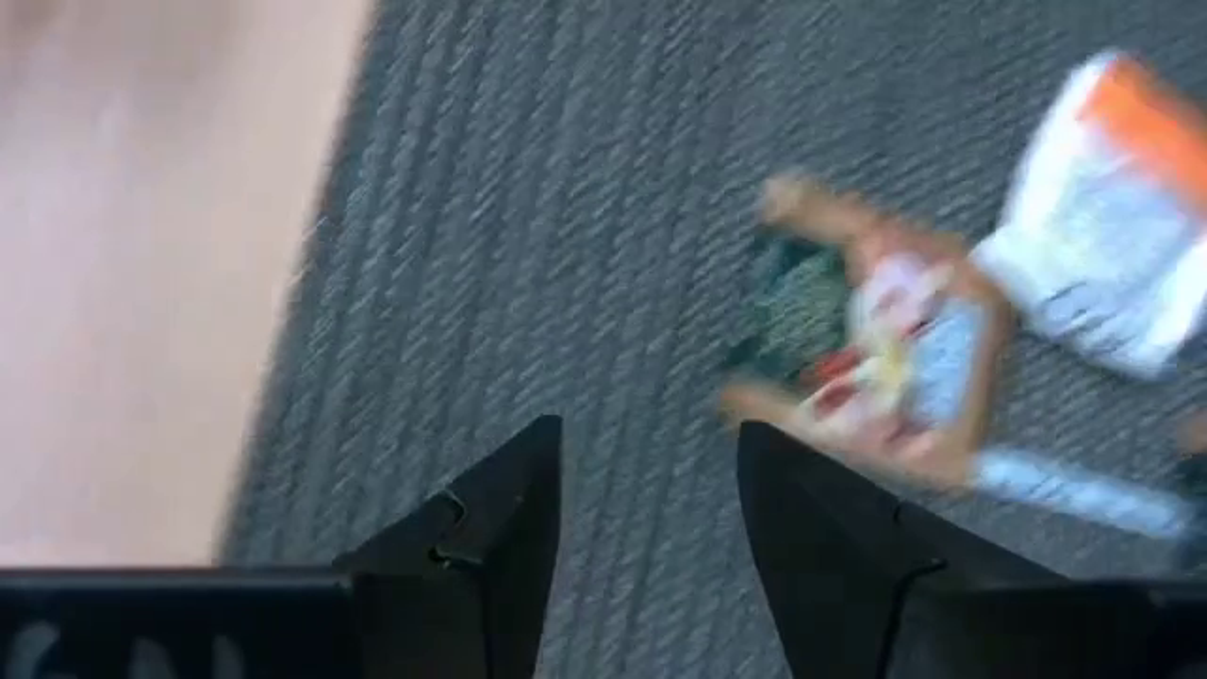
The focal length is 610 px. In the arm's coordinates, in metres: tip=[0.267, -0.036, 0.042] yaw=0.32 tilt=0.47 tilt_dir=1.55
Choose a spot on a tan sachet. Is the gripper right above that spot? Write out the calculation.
Tan sachet: at (868, 368)
Where the gripper would land: (619, 437)
Gap right in the picture: about 0.067 m
Gap up in the picture: about 0.018 m
Picture right, in the arm's axes = (cos(yaw), sin(yaw)) = (cos(0.32), sin(0.32)) = (0.949, 0.315)
Picture up, in the arm's axes = (-sin(yaw), cos(yaw)) = (-0.315, 0.949)
Move = gap right * picture right + gap up * picture up = 0.067 * (0.949, 0.315) + 0.018 * (-0.315, 0.949) = (0.058, 0.038) m
Goal = tip + move = (0.267, -0.036) + (0.058, 0.038) = (0.325, 0.002) m
Length of the move = sqrt(0.058^2 + 0.038^2) = 0.069 m
Lined up (within 0.02 m)? 0.069 >= 0.02, so no
